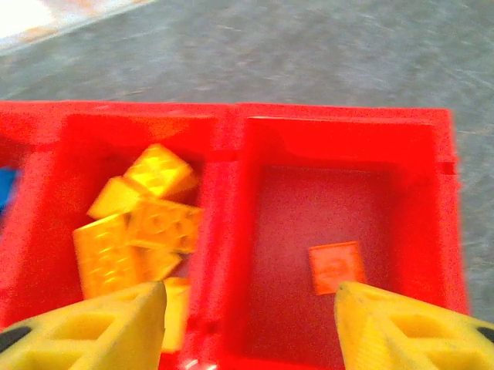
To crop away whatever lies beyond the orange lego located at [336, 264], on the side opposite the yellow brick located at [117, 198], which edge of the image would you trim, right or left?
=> right
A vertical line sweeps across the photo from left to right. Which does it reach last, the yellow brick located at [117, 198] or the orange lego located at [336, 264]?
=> the orange lego
